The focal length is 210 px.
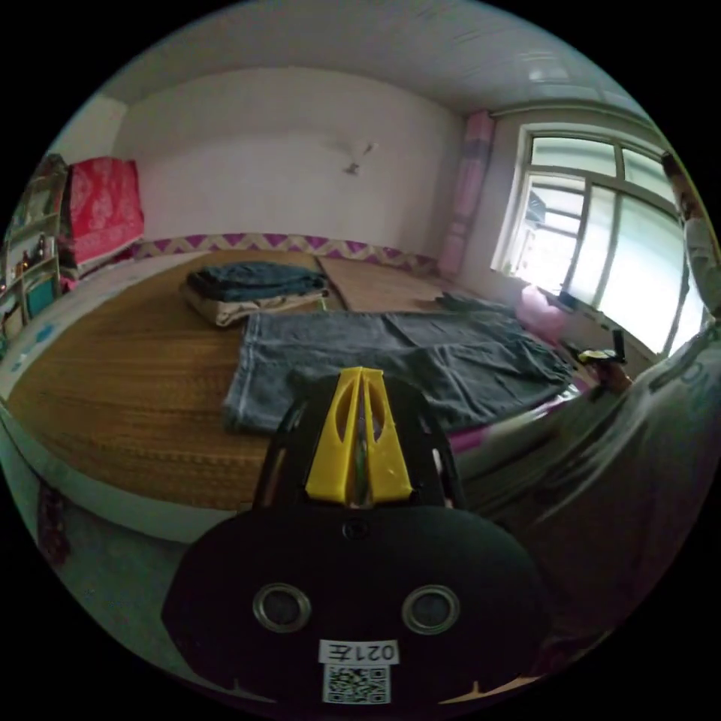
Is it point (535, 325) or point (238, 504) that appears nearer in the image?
point (238, 504)

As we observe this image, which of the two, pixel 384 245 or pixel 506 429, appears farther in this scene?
pixel 384 245

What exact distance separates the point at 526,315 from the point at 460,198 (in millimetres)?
1765

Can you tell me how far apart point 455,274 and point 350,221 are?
4.787ft

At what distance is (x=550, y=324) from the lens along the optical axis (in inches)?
46.55

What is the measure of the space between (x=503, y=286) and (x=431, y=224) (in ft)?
4.165

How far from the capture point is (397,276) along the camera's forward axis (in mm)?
1837

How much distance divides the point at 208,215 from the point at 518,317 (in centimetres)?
312.0

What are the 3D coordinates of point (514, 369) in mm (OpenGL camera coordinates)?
(569, -8, -678)

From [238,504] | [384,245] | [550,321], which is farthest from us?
[384,245]

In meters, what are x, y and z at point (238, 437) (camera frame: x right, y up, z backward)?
(-0.194, -0.108, -0.287)

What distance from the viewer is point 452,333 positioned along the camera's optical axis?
2.843 ft

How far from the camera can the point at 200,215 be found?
1.517 meters

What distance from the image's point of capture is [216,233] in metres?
1.702

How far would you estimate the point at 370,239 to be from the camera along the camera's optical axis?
7.536 ft

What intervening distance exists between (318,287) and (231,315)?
39.4 cm

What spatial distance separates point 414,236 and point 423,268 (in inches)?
17.98

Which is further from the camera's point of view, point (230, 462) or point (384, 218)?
point (384, 218)

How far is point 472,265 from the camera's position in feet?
7.200

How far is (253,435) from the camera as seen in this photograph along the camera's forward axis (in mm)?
296

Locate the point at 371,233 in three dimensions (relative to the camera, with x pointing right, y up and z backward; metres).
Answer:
(0.094, 1.610, -2.248)

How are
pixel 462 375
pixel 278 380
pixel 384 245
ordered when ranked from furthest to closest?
pixel 384 245 > pixel 462 375 > pixel 278 380

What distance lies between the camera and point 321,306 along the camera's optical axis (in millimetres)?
777
